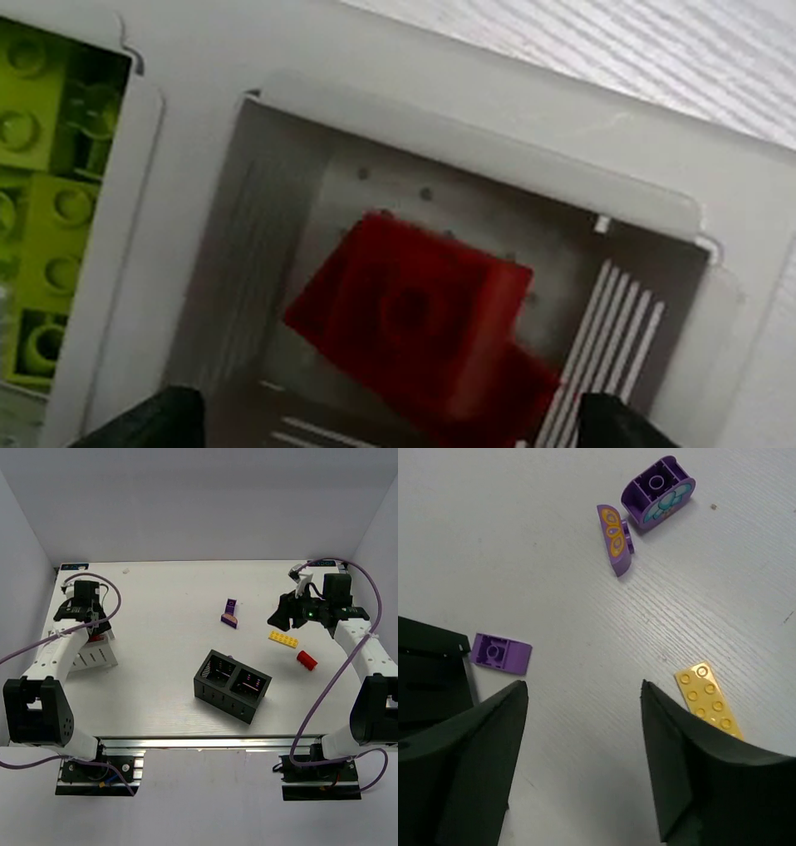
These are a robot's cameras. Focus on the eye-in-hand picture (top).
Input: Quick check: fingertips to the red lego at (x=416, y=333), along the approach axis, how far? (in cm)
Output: 4.6 cm
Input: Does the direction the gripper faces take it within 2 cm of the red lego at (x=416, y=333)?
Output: No
